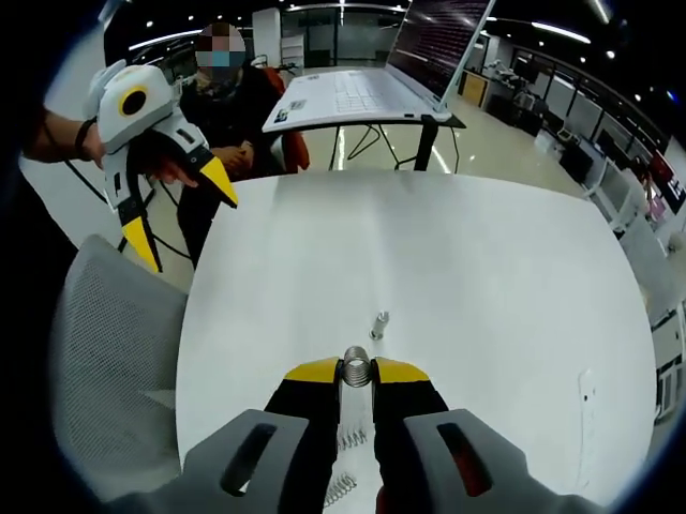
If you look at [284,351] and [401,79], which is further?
[401,79]

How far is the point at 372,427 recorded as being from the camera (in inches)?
7.16

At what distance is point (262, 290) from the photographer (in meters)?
0.27

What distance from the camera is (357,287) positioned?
0.27 meters

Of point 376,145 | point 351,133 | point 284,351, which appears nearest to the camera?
point 284,351

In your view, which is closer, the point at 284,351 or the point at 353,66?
the point at 284,351

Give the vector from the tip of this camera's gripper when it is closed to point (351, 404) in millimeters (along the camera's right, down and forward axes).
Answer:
(-5, 82, 71)

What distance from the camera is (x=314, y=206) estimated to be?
13.77 inches

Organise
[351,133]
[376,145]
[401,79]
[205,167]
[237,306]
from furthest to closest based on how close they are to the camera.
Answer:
[351,133] → [376,145] → [401,79] → [237,306] → [205,167]

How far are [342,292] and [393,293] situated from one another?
0.203ft

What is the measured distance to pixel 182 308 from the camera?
0.25m

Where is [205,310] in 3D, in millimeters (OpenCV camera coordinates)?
(-191, 63, 246)

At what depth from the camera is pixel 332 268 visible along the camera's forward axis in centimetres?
28.6

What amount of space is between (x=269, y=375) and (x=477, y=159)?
8.679 feet

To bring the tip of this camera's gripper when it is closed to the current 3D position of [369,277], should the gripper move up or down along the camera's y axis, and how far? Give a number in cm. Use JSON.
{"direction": "up", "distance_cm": 4.2}

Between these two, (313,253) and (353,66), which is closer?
(313,253)

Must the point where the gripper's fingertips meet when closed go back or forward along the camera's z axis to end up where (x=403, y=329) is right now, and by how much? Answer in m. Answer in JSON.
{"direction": "forward", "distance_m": 0.118}

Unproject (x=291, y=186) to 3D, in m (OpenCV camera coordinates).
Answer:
(-0.108, -0.133, 0.378)

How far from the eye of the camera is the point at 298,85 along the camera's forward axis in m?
0.37

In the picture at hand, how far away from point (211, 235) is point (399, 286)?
0.977 ft

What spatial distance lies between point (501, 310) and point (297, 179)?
396mm

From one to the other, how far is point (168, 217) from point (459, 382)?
86.74 inches

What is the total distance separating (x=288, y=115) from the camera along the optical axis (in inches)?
10.42

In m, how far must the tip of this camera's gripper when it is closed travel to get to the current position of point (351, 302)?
0.14

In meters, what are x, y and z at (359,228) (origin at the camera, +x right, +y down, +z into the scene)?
(0.011, -0.048, 0.324)

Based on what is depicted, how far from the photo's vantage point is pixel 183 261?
1.23 m

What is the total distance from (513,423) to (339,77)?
0.68 meters
